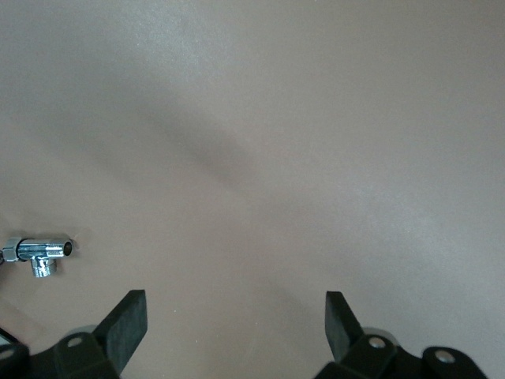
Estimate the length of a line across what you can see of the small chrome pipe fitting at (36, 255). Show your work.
Real size ~ 3.8 cm
Opposite edges: (36, 276), (37, 239)
Size in the image = sqrt((37 - 36)**2 + (276 - 239)**2) = 37 px
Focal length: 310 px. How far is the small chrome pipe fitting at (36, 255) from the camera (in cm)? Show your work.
Depth = focal length * real size / size in the image = 310 * 3.8 / 37 = 31.8 cm
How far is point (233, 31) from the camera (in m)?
0.268
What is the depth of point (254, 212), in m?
0.300
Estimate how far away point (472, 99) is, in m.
0.271
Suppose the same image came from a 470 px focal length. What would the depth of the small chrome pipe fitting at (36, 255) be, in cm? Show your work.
Depth = focal length * real size / size in the image = 470 * 3.8 / 37 = 48.3 cm
